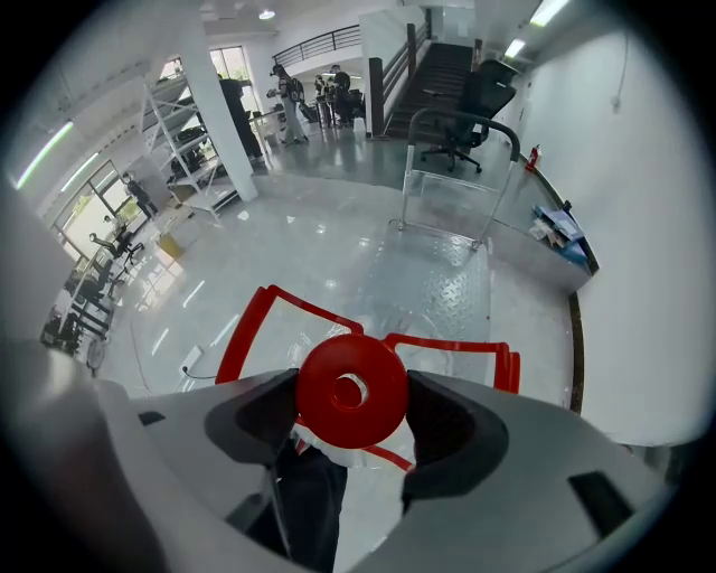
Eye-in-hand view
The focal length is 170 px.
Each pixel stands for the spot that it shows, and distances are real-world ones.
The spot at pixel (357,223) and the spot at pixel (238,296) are 1.076 meters apart.
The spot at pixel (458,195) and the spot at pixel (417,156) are 1.333 meters apart.
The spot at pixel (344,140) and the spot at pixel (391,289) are 2.852 meters apart.
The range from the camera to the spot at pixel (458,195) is 0.721 meters.
